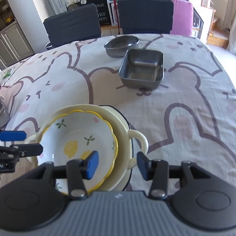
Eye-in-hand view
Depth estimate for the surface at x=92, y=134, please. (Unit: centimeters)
Roughly 24.5 centimeters.
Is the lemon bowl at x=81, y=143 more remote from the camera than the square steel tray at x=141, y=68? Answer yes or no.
No.
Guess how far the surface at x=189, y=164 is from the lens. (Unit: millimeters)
Roughly 80 millimeters.
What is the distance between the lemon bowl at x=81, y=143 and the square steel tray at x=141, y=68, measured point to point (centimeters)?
Roughly 26.5 centimeters.
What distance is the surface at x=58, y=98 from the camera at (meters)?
Roughly 0.355 meters.
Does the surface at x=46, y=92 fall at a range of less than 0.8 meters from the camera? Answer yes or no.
Yes.
